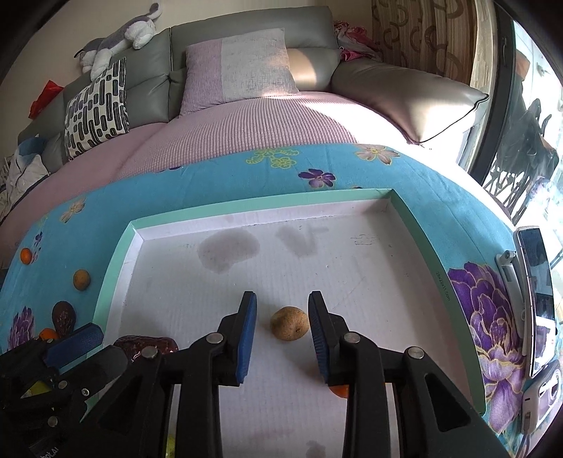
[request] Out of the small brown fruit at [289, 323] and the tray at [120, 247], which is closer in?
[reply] The small brown fruit
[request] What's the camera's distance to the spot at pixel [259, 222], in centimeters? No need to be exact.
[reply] 22cm
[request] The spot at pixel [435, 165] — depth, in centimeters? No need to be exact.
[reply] 29cm
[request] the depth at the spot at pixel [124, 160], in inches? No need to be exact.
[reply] 20in
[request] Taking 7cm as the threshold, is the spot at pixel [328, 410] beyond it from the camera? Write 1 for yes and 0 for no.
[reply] 1
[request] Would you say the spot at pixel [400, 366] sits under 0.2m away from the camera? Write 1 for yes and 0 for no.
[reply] 1
